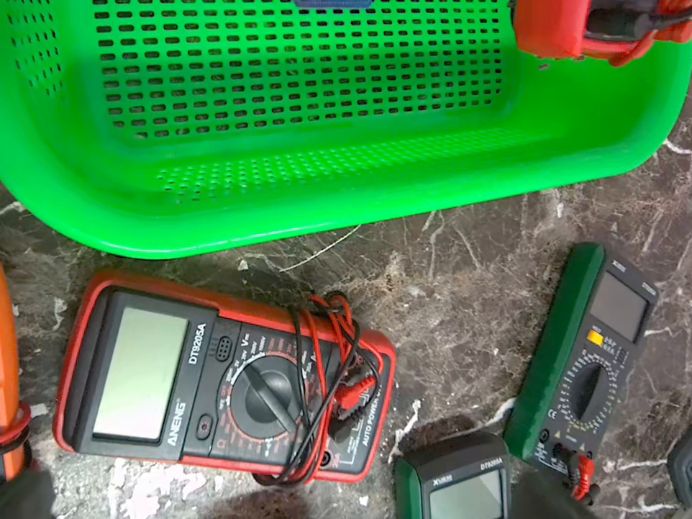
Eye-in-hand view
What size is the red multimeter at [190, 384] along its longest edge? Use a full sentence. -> Measured along its longest side, the red multimeter at [190, 384] is about 0.184 m.
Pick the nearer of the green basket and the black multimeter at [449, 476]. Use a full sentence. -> Looking at the green basket and the black multimeter at [449, 476], the camera sits closer to the green basket.
